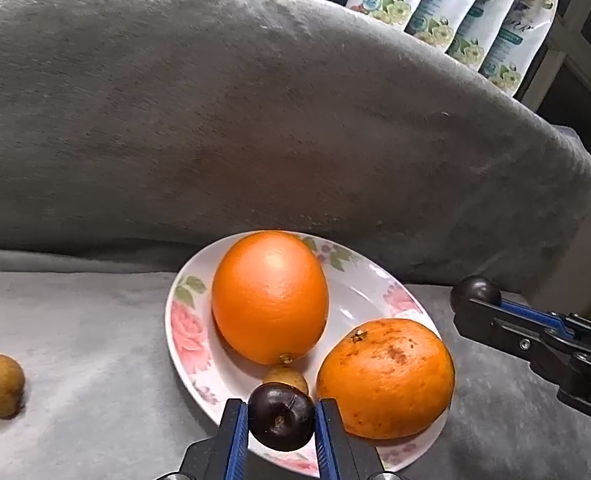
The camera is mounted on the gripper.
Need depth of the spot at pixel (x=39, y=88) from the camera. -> 15.6 cm
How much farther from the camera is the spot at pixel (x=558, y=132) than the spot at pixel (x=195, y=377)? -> 14.0 cm
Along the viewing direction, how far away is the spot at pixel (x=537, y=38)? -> 38.6 cm
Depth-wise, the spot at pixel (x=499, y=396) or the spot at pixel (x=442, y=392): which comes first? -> The spot at pixel (x=442, y=392)
